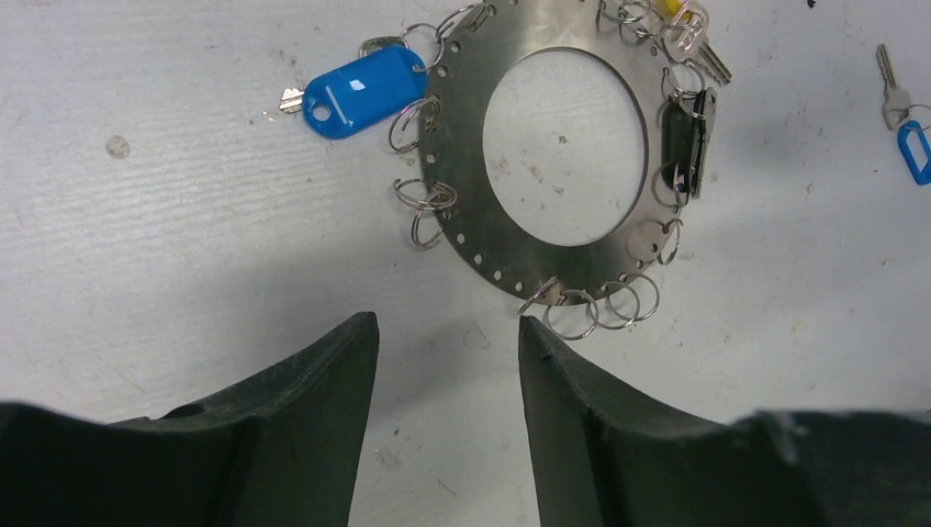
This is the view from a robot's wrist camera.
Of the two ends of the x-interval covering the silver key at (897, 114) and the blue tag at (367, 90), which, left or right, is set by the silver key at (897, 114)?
right
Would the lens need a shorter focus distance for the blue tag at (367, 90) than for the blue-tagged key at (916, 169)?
yes
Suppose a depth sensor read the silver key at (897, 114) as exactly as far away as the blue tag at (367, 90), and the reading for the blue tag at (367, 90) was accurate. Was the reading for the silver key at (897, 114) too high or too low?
too low
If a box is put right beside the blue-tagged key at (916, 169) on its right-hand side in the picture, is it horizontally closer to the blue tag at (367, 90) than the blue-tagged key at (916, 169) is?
no
